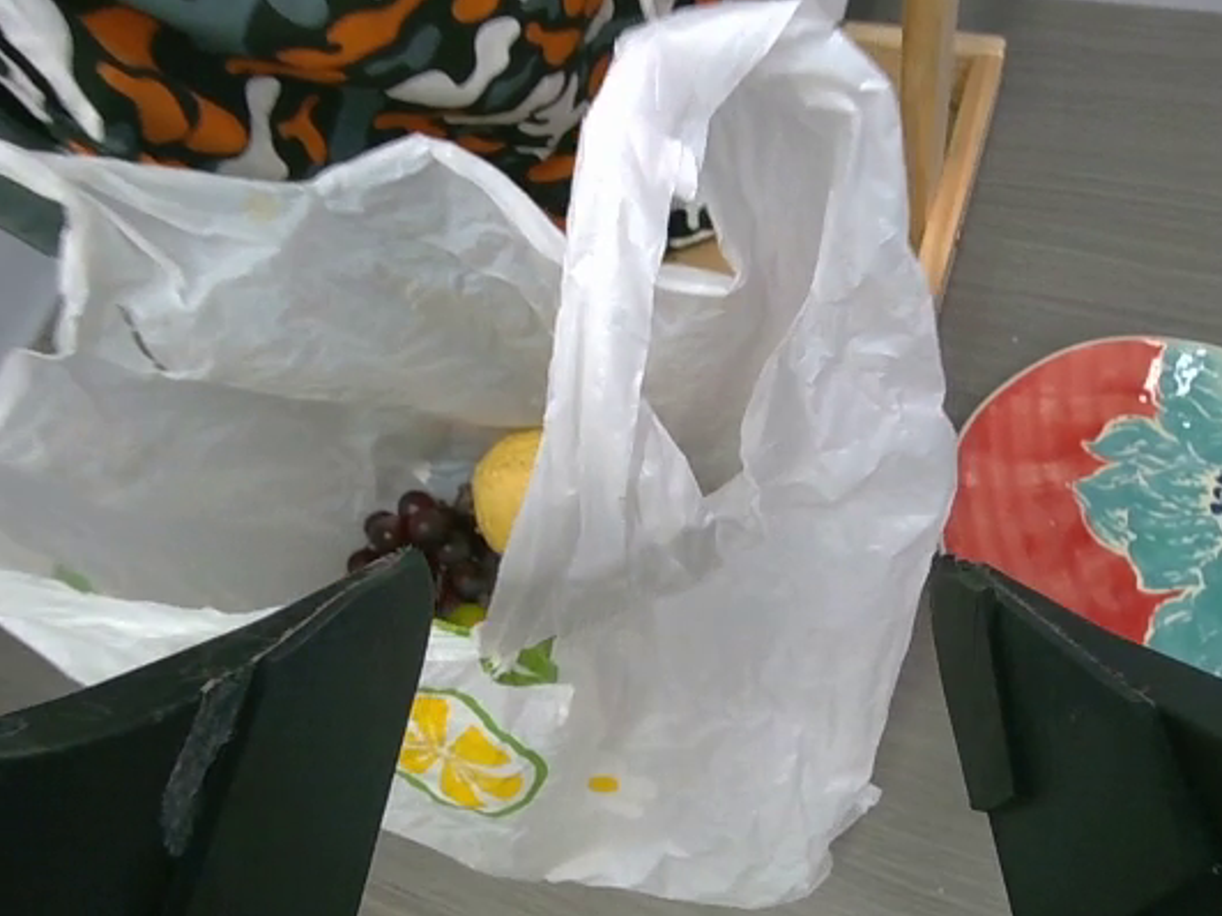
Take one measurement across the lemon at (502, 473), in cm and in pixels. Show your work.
Actual size ≈ 5.5 cm
Endpoints: (483, 536), (516, 431)
Size in the image = √((516 − 483)² + (536 − 431)²) = 110 px
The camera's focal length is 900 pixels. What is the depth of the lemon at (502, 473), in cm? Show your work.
Distance from the camera = focal length × actual size ÷ size in the image = 900 × 5.5 ÷ 110 = 45.0 cm
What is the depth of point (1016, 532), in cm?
46.6
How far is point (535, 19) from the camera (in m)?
0.378
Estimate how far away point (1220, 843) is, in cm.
7.2
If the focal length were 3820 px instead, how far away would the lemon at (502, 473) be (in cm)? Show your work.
Distance from the camera = focal length × actual size ÷ size in the image = 3820 × 5.5 ÷ 110 = 191.0 cm
